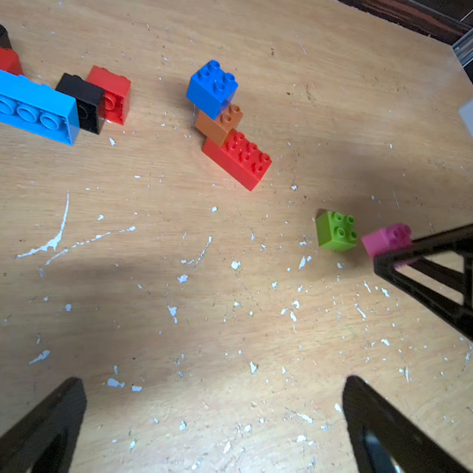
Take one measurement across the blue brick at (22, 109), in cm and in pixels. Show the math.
Physical span ~ 3.9 cm
Opposite edges: (16, 127), (32, 82)
Apparent span = sqrt((32 - 16)**2 + (127 - 82)**2) = 48 px
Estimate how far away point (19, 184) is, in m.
0.199
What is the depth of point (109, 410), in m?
0.172
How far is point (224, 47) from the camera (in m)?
0.336
